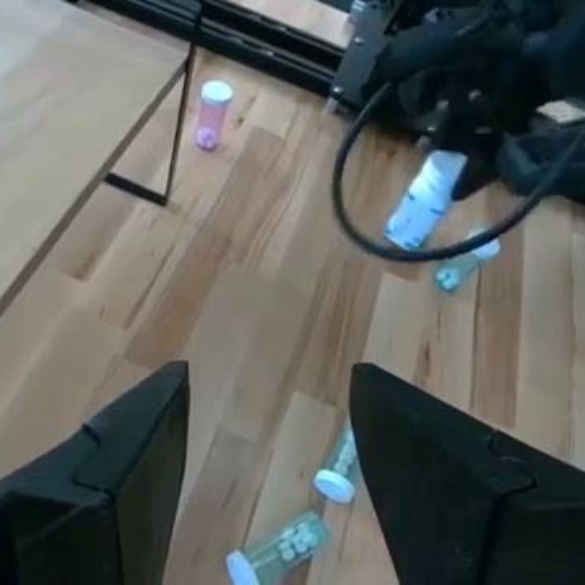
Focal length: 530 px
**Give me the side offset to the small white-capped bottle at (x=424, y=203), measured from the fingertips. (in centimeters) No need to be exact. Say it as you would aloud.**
fifteen centimetres to the right

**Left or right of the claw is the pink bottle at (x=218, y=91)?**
left

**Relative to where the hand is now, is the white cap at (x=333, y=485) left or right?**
right

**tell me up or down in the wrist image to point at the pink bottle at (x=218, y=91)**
up

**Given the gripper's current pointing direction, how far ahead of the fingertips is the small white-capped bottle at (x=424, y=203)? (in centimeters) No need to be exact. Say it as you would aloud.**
thirty-three centimetres

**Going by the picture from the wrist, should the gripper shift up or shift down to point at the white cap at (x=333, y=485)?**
down

